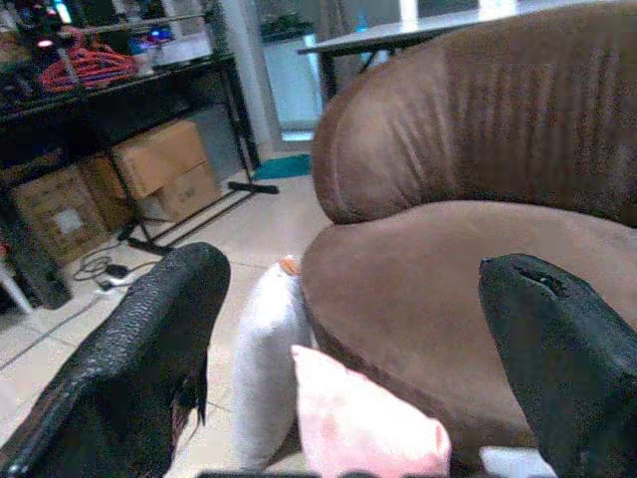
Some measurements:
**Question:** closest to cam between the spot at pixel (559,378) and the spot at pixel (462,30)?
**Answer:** the spot at pixel (559,378)

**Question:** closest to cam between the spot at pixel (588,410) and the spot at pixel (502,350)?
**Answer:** the spot at pixel (588,410)

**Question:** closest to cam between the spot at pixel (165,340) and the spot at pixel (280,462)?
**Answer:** the spot at pixel (165,340)

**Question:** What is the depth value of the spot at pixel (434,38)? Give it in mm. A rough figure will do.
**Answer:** 995 mm

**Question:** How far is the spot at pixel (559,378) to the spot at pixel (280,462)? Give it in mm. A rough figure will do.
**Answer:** 924 mm

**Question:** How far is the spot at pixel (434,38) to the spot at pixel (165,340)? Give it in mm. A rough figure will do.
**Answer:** 1103 mm

